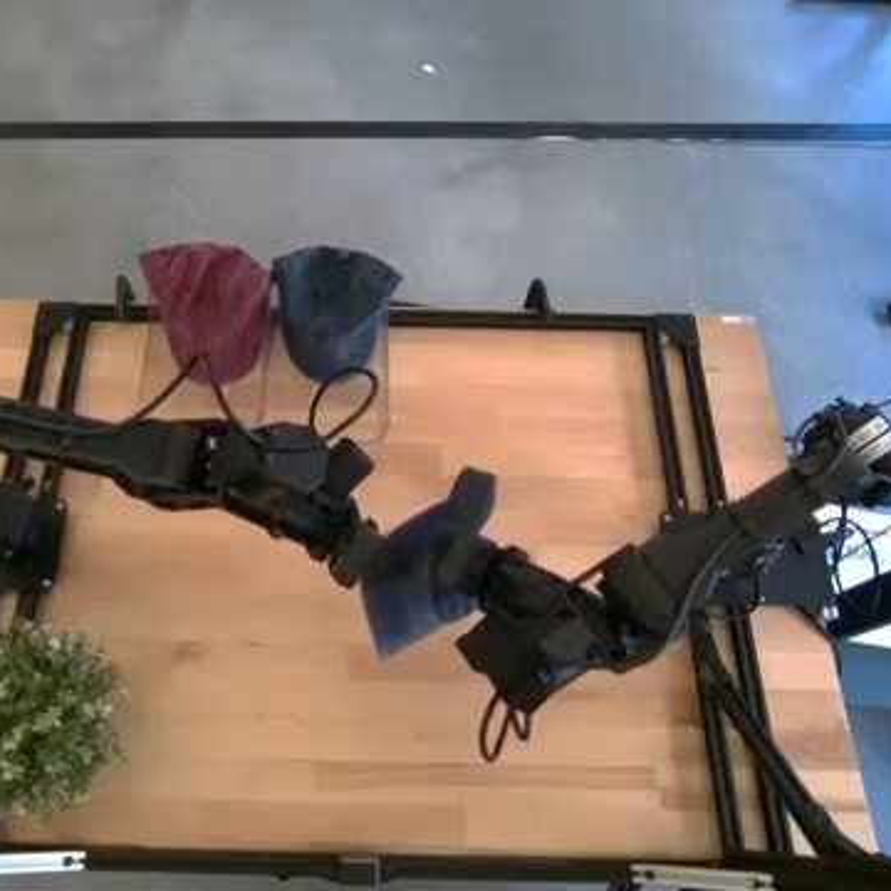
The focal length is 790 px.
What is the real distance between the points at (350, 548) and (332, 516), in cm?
6.7
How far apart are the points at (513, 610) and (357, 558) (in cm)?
15.3
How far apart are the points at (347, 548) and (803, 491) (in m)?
0.372
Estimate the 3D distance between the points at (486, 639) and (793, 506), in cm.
27.8
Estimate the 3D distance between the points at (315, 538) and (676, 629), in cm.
32.1
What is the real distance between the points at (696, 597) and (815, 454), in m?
0.155
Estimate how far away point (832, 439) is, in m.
0.637
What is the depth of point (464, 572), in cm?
68.2
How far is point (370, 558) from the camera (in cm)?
69.0
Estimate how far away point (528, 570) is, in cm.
72.2
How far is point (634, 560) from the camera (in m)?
0.629
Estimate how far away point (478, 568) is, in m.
0.694
